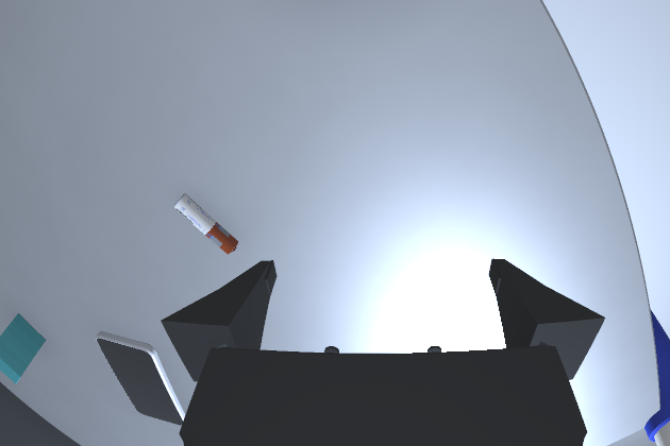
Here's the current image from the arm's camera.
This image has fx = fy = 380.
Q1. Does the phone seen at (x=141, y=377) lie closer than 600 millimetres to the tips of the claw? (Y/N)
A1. Y

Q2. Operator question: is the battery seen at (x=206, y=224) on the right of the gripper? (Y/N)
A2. N

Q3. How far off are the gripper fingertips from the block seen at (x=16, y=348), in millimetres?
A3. 414

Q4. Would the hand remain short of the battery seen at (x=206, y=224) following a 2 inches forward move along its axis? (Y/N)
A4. N

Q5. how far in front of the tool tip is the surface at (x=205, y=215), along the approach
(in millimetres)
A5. 34

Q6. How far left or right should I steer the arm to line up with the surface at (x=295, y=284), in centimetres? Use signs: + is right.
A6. -5.5

